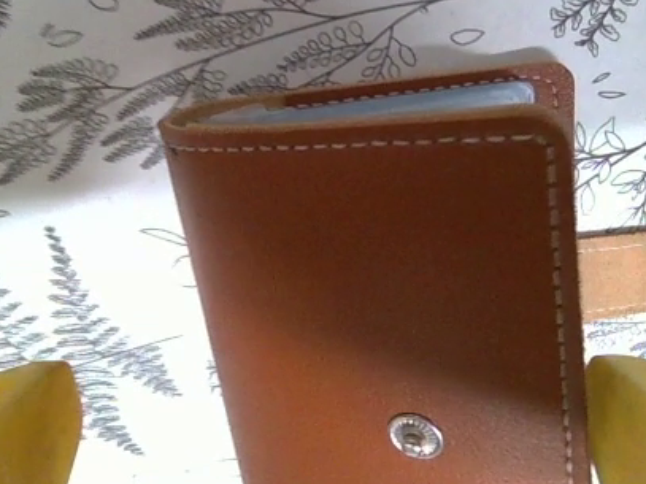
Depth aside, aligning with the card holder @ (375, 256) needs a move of 6 mm to the right and 23 mm up.
